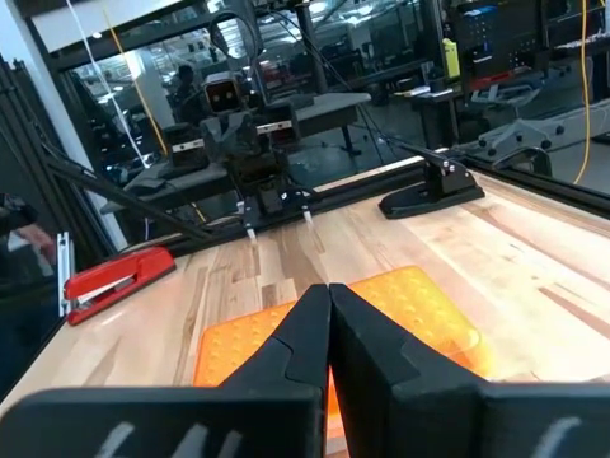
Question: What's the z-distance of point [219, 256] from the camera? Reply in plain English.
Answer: Approximately 2 ft.

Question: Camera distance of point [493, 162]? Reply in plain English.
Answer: Estimated at 2 ft.

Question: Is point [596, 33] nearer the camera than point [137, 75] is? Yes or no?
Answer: Yes.

